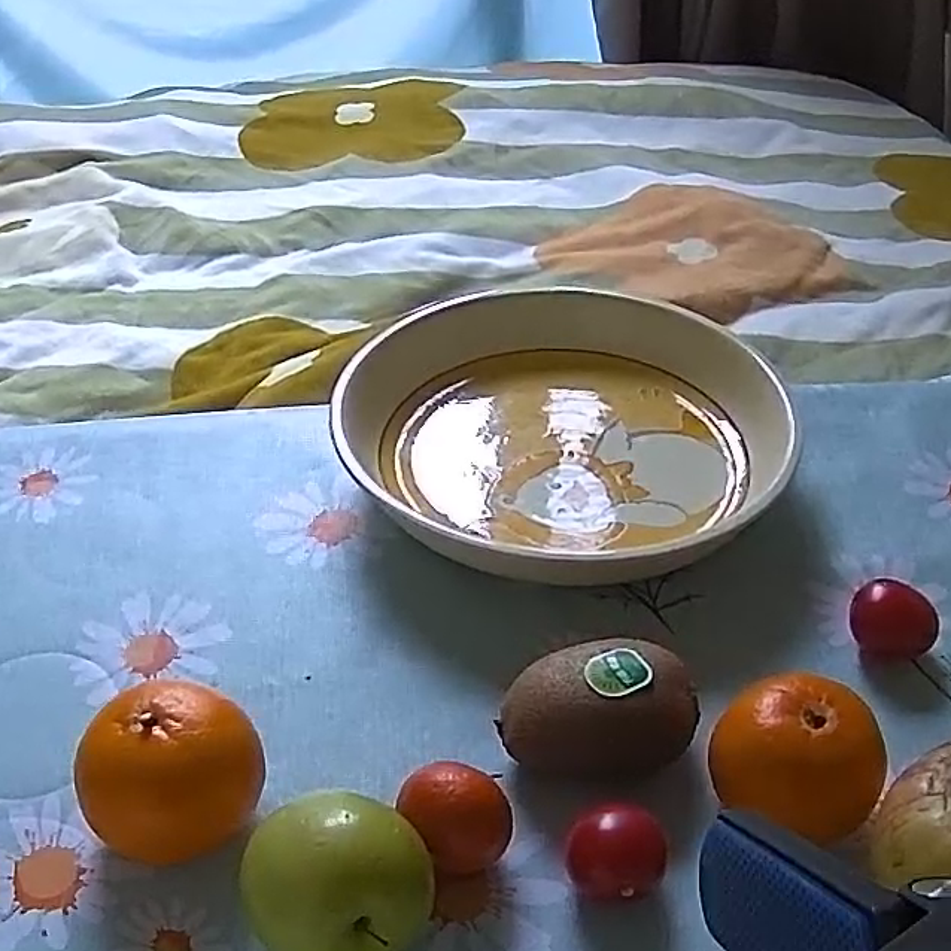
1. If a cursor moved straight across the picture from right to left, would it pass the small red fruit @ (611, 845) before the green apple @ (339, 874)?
yes
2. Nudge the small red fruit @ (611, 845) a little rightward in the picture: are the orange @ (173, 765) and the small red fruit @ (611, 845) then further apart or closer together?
further apart
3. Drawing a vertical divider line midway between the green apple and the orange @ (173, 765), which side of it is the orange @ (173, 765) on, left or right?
left
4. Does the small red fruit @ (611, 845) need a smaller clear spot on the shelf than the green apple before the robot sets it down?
yes
